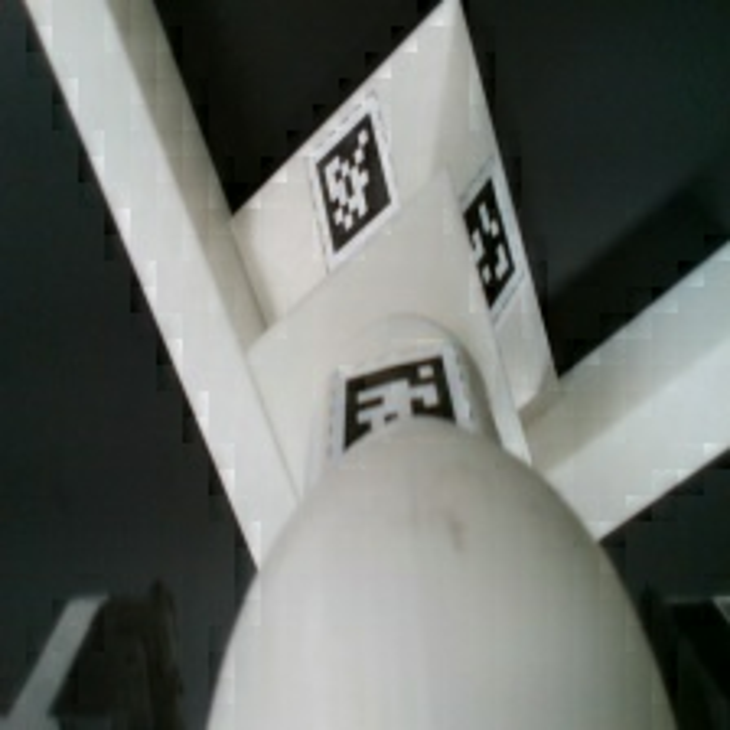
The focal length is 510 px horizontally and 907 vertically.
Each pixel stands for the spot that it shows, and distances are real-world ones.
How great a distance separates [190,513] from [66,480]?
50 mm

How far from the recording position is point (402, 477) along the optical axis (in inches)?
2.45

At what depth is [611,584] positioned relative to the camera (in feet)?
0.204

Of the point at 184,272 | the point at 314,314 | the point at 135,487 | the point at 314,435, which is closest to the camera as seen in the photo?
the point at 314,435

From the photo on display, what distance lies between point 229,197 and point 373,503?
0.457 ft

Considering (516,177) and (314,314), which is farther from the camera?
(516,177)

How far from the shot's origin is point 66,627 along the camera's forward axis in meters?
0.074

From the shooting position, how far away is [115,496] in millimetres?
211

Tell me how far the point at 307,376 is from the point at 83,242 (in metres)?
0.111

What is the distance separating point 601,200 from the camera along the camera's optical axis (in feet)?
0.584

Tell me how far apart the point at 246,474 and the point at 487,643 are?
0.427 feet

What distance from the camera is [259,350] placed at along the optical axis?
12.9 centimetres

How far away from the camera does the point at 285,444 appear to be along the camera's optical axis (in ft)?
0.434

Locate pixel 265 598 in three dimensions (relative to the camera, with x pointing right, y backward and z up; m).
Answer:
(-0.013, -0.062, -0.016)

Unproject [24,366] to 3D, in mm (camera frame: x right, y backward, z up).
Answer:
(-134, -200, -2)

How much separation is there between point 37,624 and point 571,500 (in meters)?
0.223

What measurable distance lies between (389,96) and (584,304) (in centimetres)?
8.3

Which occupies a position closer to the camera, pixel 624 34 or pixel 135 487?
pixel 624 34

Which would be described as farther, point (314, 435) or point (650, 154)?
point (650, 154)

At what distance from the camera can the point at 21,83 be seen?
0.178 m

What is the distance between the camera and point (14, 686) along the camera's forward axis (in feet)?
0.767

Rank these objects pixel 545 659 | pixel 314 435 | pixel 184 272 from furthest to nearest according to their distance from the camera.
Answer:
pixel 184 272 → pixel 314 435 → pixel 545 659

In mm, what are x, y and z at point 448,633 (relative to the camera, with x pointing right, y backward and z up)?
(8, -52, -15)
